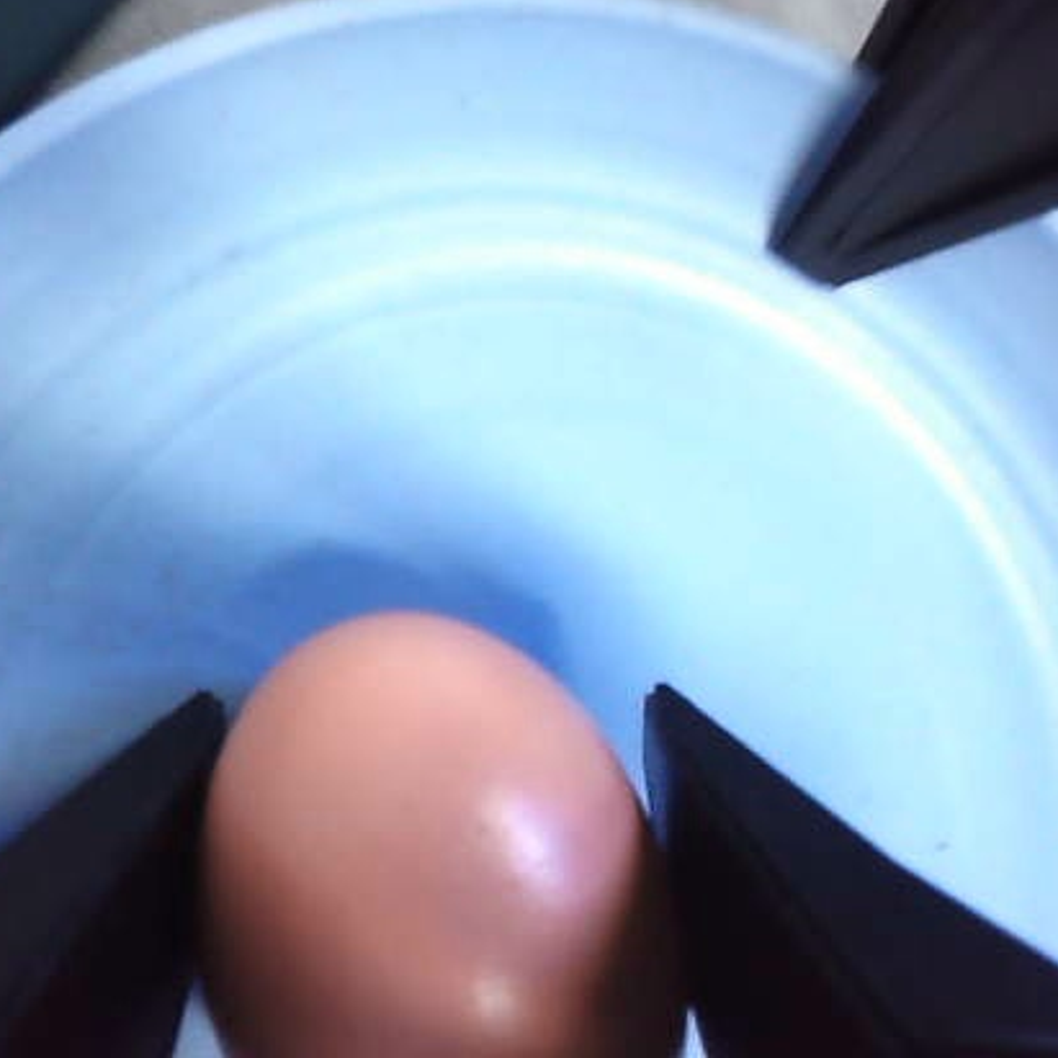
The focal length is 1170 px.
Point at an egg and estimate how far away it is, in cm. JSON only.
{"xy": [433, 879], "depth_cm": 9.5}
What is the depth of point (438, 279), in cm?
15.0
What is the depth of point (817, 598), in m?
0.16
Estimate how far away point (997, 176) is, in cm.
11.7
